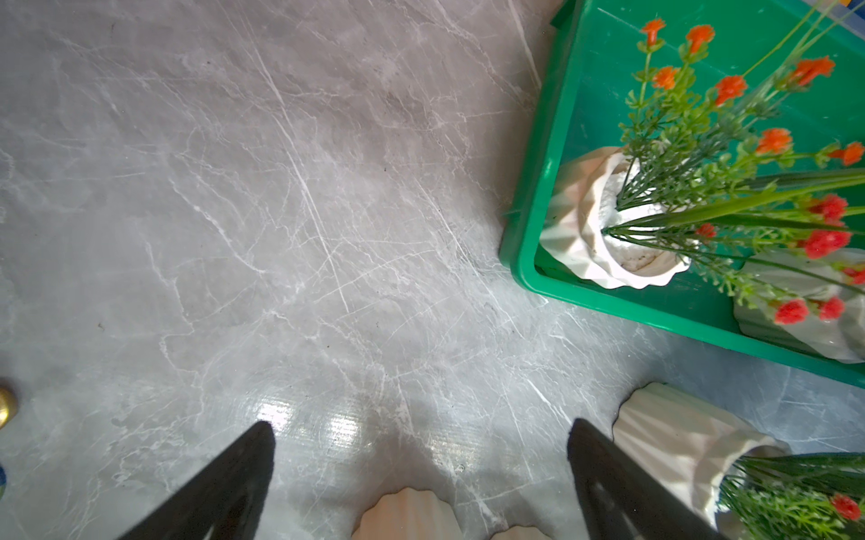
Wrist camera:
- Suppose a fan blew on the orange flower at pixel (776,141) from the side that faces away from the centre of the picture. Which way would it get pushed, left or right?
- left
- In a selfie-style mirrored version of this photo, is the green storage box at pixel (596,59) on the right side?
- no
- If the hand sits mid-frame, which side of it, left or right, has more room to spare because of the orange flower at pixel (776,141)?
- left
